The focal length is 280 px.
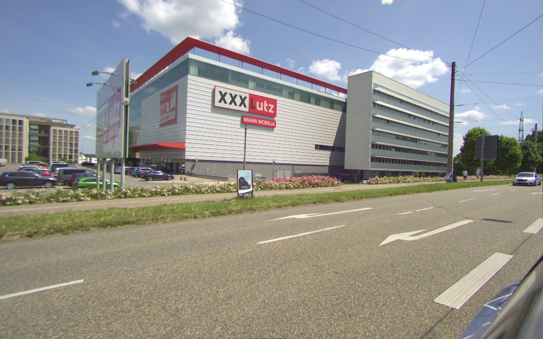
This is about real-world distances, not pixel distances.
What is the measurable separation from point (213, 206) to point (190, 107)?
53.2 meters

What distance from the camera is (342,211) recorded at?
977 centimetres

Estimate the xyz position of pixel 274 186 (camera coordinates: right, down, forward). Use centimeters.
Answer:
(42, 119, 1746)

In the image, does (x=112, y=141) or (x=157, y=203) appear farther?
(x=112, y=141)

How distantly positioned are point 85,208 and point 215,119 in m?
55.7

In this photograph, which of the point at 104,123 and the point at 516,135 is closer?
the point at 104,123

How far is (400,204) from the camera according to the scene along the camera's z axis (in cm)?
1203

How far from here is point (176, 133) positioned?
203ft

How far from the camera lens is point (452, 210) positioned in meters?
10.3

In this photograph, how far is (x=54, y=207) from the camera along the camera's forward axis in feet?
29.3

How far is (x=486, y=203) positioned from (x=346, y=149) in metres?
66.1

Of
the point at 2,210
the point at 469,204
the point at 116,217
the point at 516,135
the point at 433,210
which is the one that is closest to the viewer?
the point at 116,217

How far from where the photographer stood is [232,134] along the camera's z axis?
65326mm

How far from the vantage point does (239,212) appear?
30.6ft

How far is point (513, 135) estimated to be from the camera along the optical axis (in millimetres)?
51277

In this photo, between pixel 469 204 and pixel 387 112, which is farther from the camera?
pixel 387 112

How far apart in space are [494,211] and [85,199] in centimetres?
1538

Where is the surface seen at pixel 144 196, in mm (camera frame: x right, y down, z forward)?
(-5471, 1313, 12496)

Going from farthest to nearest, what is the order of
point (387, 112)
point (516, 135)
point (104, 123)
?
point (387, 112)
point (516, 135)
point (104, 123)

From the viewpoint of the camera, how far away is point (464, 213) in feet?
31.5

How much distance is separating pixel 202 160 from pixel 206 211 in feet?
176

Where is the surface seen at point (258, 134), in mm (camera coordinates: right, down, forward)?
(-2363, -7741, 69977)

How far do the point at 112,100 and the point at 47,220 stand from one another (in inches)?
356
